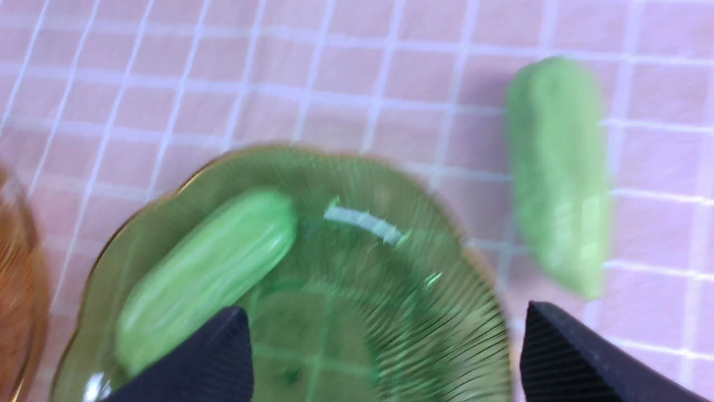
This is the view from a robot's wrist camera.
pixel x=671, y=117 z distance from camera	0.284 m.
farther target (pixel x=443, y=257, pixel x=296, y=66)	Pixel x=296, y=66.
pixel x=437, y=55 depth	0.320 m.
